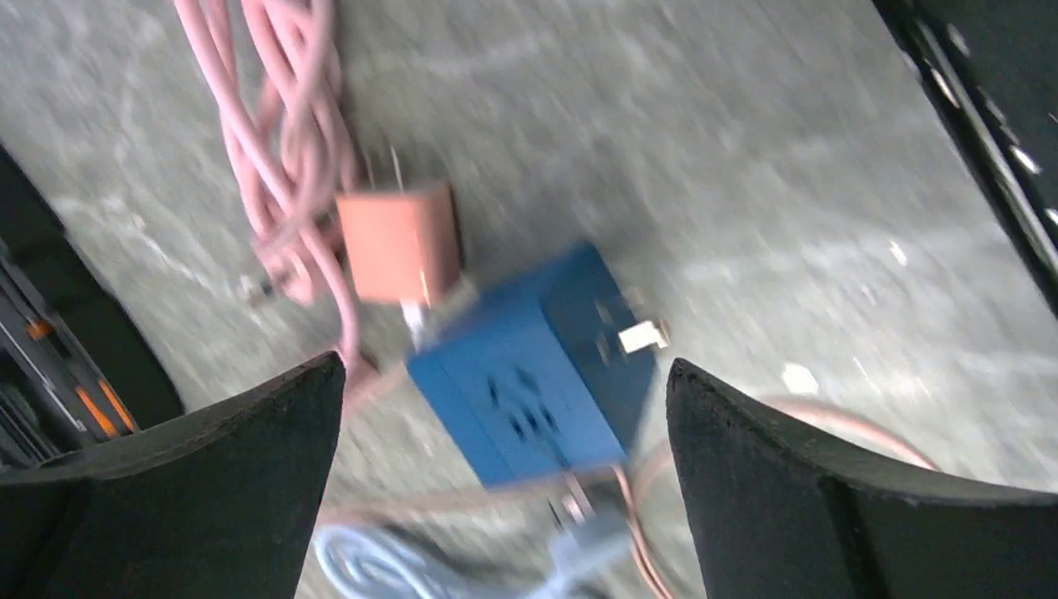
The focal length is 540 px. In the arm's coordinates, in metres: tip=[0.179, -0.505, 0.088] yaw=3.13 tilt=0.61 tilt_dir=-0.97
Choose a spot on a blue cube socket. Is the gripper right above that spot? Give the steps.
Blue cube socket: at (534, 387)
Going straight down, the gripper lands at: (522, 347)
Gap right in the picture ≈ 0.004 m
Gap up in the picture ≈ -0.014 m
Picture right, in the arm's axes = (cos(yaw), sin(yaw)) = (cos(3.13), sin(3.13)) = (-1.000, 0.012)
Picture up, in the arm's axes = (-sin(yaw), cos(yaw)) = (-0.012, -1.000)
Move = gap right × picture right + gap up × picture up = 0.004 × (-1.000, 0.012) + (-0.014) × (-0.012, -1.000) = (-0.004, 0.014) m
New position = tip + move = (0.179, -0.505) + (-0.004, 0.014) = (0.175, -0.491) m
Length of the move = √((-0.004)² + 0.014²) = 0.015 m
Lined up (within 0.02 m)? 0.015 < 0.02, so yes
